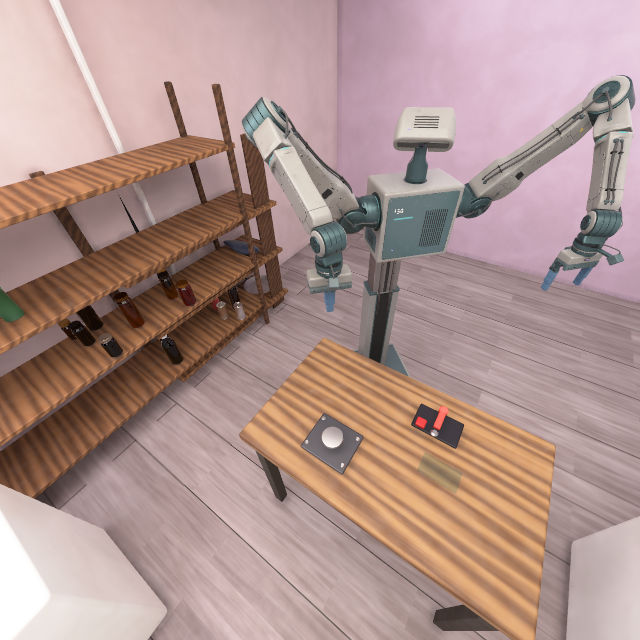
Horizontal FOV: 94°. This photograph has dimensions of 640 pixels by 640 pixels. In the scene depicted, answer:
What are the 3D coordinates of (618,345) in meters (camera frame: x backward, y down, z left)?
(-2.401, 0.205, -2.400)

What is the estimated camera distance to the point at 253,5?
205.3cm

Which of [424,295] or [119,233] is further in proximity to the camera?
[424,295]

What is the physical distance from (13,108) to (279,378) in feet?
6.51

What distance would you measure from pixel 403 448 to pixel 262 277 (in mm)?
2265

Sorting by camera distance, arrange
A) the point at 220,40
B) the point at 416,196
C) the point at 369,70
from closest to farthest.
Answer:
the point at 416,196 < the point at 220,40 < the point at 369,70

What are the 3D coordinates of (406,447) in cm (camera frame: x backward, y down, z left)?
(-107.9, 46.1, -31.3)

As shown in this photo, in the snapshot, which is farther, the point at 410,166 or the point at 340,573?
the point at 340,573

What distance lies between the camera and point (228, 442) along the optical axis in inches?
76.09

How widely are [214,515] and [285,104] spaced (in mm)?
3121

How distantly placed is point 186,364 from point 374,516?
1.63 meters

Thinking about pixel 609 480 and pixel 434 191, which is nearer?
pixel 434 191

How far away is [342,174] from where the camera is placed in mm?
3642

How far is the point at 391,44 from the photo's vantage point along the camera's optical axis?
264.0cm

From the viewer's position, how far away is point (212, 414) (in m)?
2.08

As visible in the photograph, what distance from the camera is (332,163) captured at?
352.6 centimetres

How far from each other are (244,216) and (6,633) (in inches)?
77.03

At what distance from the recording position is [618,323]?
2.58 meters

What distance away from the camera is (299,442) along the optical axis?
1105mm

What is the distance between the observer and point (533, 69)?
225.7 cm

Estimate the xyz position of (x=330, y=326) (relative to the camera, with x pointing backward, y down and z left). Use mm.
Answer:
(-2665, 58, -94)

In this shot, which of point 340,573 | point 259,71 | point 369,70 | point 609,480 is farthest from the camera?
point 369,70

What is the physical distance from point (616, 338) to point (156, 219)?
3672mm
